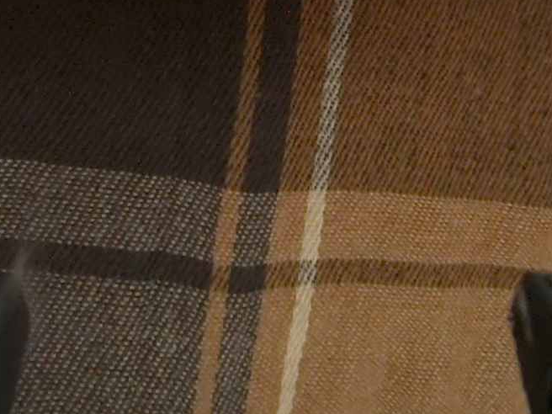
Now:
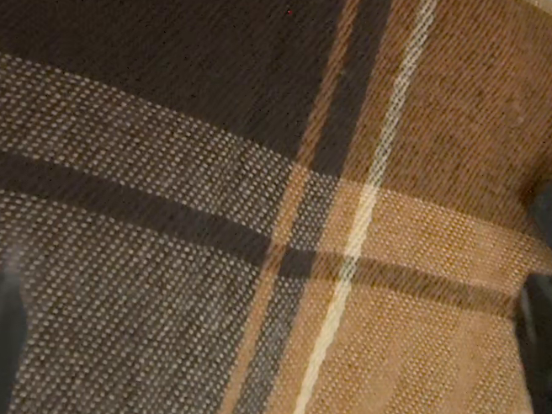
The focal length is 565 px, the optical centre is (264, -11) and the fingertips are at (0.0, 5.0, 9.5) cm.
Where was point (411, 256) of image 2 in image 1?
[376, 248]
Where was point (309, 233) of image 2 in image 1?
[254, 249]
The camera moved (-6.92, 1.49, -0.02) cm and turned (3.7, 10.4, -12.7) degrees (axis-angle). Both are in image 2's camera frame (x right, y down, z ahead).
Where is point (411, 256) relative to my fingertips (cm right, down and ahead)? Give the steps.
Same point in image 1: (376, 248)
Lens distortion: small
Without the rotation = (376, 248) rotated by (-3.7, -10.4, 12.7) degrees = (210, 298)
Parallax in x = 210 - 411 = -201 px
Pixels from centre = 210 - 264 = -54 px
Depth = (focal length * move right - pixels from centre * move ahead) / parallax = (565 * (-6.92) - (-54) * (-0.02)) / (-201) = (-3909.8 - 1.08) / (-201) = -3910.88 / (-201) = 19.5 cm
Right of the camera ≈ 5.1 cm
Down from the camera ≈ 8.6 cm
From the fingertips = (right, down, depth) - fingertips = (5.1, 8.6, 19.5) - (0.0, 5.0, 9.5) = (5.1, 3.6, 10.0) cm
Between the fingers? no
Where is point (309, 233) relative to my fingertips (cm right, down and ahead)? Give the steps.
Same point in image 1: (254, 249)
Lens distortion: small
Without the rotation = (254, 249) rotated by (-3.7, -10.4, 12.7) degrees = (83, 282)
Parallax in x = 83 - 309 = -226 px
Pixels from centre = 83 - 264 = -181 px
Depth = (focal length * move right - pixels from centre * move ahead) / parallax = (565 * (-6.92) - (-181) * (-0.02)) / (-226) = (-3909.8 - 3.62) / (-226) = -3913.42 / (-226) = 17.3 cm
Right of the camera ≈ 1.4 cm
Down from the camera ≈ 7.0 cm
From the fingertips = (right, down, depth) - fingertips = (1.4, 7.0, 17.3) - (0.0, 5.0, 9.5) = (1.4, 2.0, 7.8) cm
Between the fingers? no
